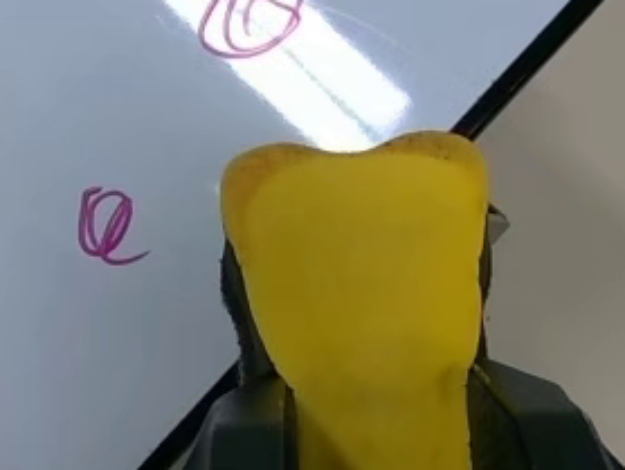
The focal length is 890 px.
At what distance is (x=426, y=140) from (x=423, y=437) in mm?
36

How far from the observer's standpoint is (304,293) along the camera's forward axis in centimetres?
9.8

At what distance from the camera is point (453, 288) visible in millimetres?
99

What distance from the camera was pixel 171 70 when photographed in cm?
21.8

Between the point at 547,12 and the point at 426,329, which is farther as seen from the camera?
the point at 547,12

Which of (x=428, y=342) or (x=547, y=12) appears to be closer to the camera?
(x=428, y=342)

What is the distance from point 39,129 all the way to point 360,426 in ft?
0.524

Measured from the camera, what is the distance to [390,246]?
0.100 metres

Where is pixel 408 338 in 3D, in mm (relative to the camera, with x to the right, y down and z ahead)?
(10, 11, 96)

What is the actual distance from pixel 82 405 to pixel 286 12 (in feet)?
0.348

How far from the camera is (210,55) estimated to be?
215 mm

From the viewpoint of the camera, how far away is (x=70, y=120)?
22.4 centimetres

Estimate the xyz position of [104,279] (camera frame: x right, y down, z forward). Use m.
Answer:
(-0.051, 0.011, 0.217)

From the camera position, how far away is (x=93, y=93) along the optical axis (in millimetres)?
223

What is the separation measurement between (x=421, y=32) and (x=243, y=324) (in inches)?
4.54

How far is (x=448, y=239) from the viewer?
101mm

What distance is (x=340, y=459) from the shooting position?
0.297 ft

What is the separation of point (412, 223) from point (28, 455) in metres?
0.151

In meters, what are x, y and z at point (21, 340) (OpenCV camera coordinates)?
(-0.073, 0.027, 0.220)

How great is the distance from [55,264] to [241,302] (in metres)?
0.132
